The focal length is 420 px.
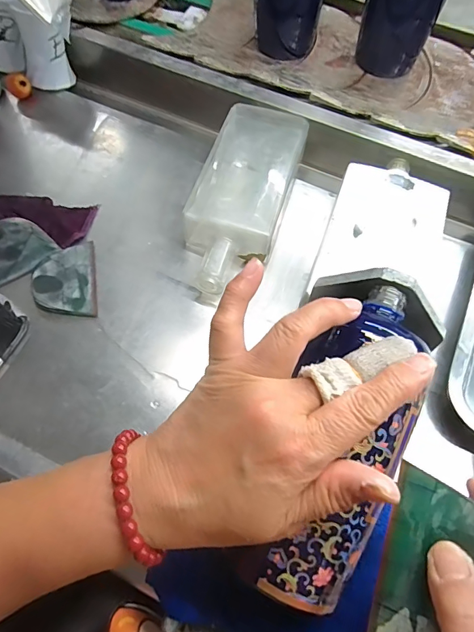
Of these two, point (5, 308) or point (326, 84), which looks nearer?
point (5, 308)

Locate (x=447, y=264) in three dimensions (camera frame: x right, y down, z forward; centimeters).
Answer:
(19.7, -4.8, 39.4)

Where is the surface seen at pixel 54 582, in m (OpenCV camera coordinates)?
(-0.093, 0.136, 0.215)

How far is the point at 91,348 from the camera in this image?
38.5 centimetres

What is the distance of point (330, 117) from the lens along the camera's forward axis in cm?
48.1

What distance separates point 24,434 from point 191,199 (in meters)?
0.26

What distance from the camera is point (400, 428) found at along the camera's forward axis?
23.5 centimetres

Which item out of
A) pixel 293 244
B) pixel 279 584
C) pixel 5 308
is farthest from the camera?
pixel 293 244

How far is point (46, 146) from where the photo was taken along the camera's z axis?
50.9 centimetres

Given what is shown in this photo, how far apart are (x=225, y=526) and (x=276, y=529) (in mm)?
23

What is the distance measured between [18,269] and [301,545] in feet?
1.17

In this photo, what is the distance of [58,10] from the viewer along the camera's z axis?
368mm

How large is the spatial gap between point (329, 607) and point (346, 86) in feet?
1.73

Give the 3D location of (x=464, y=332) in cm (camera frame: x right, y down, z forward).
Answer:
(20.3, 1.5, 37.7)

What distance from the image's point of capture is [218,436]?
197 millimetres

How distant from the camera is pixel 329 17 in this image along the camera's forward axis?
0.57 meters

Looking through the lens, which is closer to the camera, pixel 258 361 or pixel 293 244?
pixel 258 361

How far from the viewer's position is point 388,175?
42.9 centimetres

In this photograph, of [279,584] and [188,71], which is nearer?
[279,584]

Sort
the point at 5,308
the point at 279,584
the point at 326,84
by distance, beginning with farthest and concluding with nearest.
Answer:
the point at 326,84 > the point at 5,308 > the point at 279,584

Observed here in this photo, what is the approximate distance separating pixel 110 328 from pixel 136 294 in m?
0.04

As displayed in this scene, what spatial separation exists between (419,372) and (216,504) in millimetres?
115

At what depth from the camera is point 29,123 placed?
52.6 centimetres
